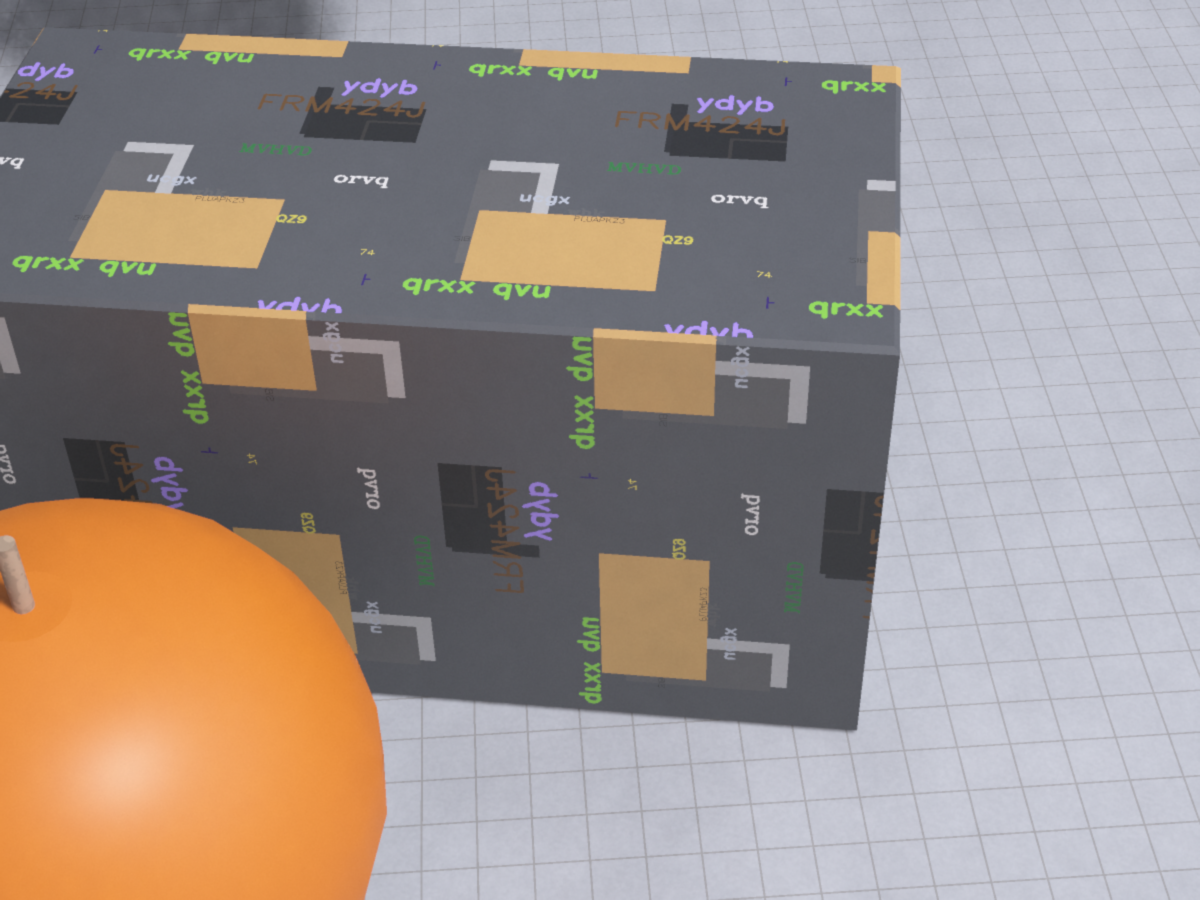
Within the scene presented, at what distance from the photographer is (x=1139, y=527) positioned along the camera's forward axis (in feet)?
1.06

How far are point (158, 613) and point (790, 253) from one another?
0.311 ft

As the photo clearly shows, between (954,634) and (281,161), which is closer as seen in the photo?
(281,161)

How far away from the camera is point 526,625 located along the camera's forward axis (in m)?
0.28

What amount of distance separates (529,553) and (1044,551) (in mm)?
96

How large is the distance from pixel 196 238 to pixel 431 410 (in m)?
0.04

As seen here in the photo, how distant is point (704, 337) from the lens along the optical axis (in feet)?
0.80

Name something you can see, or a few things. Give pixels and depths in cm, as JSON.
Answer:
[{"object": "box", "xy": [477, 347], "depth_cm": 24.9}]

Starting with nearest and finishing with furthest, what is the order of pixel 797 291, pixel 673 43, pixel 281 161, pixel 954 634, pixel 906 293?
pixel 797 291 → pixel 281 161 → pixel 954 634 → pixel 906 293 → pixel 673 43

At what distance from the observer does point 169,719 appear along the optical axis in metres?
0.21

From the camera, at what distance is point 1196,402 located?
0.35 m

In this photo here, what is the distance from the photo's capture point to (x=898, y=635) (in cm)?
30.7

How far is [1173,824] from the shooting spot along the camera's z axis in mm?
279

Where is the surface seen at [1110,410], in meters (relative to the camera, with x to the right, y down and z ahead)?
(0.091, -0.007, 0.345)

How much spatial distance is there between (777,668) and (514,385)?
6.4 cm

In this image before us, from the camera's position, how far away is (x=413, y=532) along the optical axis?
0.27m

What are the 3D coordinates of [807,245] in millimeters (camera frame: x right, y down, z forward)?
(28, -27, 257)

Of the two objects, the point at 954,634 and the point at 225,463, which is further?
the point at 954,634
